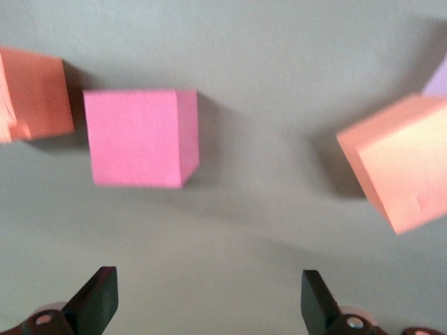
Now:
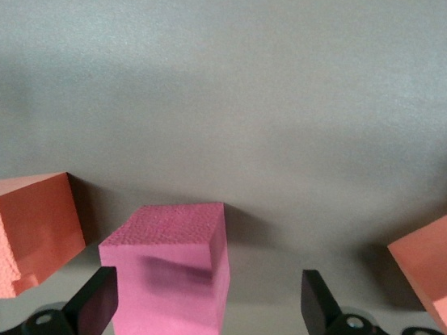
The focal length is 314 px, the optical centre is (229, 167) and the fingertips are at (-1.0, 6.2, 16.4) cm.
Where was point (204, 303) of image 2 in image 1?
[170, 148]
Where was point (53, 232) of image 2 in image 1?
[47, 103]
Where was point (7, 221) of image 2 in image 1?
[8, 72]
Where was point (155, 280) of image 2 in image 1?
[130, 126]
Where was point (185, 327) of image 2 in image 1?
[153, 170]
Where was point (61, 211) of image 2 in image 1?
[55, 87]
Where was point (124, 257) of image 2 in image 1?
[105, 106]
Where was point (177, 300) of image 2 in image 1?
[147, 145]
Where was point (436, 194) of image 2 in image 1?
[378, 89]
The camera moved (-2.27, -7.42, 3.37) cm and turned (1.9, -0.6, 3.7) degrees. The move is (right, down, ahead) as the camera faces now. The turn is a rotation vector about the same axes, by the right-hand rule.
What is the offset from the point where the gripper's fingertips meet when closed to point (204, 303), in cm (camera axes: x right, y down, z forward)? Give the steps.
Same point in image 1: (170, 148)
Lens distortion: small
Without the rotation = (170, 148) rotated by (-1.9, 0.6, -3.7) degrees = (173, 162)
Disparity in y = 162 − 303 = -141 px
Pixels from centre = 162 − 167 = -5 px
Depth = (focal length × move down − pixels from centre × move ahead) ÷ disparity = (314 × (-7.42) − (-5) × 3.37) ÷ (-141) = (-2329.88 − (-16.85)) ÷ (-141) = -2313.03 ÷ (-141) = 16.4 cm
Right of the camera = (x − centre x) × depth ÷ focal length = (204 − 229) × 16.4 ÷ 314 = -1.3 cm
Down from the camera = (y − centre y) × depth ÷ focal length = (303 − 167) × 16.4 ÷ 314 = 7.1 cm
Offset = (right, down, depth) − fingertips = (-1.3, 7.1, 16.4) − (-1.0, 6.2, 16.4) = (-0.3, 0.9, 0.0) cm
If I closed now, would that point be between the fingertips? yes
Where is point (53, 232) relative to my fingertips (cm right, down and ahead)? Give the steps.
Same point in image 1: (47, 103)
Lens distortion: small
Without the rotation = (47, 103) rotated by (-1.9, 0.6, -3.7) degrees = (49, 126)
Disparity in y = 126 − 232 = -106 px
Pixels from centre = 126 − 167 = -41 px
Depth = (focal length × move down − pixels from centre × move ahead) ÷ disparity = (314 × (-7.42) − (-41) × 3.37) ÷ (-106) = (-2329.88 − (-138.17)) ÷ (-106) = -2191.71 ÷ (-106) = 20.7 cm
Right of the camera ≈ -11.7 cm
Down from the camera ≈ 4.4 cm
Offset = (right, down, depth) − fingertips = (-11.7, 4.4, 20.7) − (-1.0, 6.2, 16.4) = (-10.7, -1.8, 4.3) cm
If I closed now, would that point be between the fingertips? no
